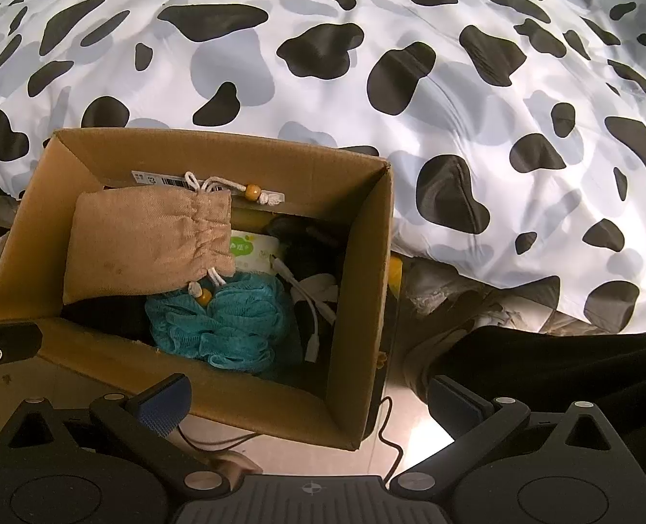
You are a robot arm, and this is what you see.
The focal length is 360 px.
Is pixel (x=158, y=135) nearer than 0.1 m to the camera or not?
no
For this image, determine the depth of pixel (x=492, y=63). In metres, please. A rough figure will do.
0.26 m
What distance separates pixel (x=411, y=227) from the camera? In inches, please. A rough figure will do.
11 in
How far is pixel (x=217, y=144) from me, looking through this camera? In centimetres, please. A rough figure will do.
21 cm
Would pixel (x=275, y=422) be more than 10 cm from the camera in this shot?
yes
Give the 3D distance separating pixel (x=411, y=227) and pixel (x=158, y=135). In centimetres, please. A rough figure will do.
20 cm
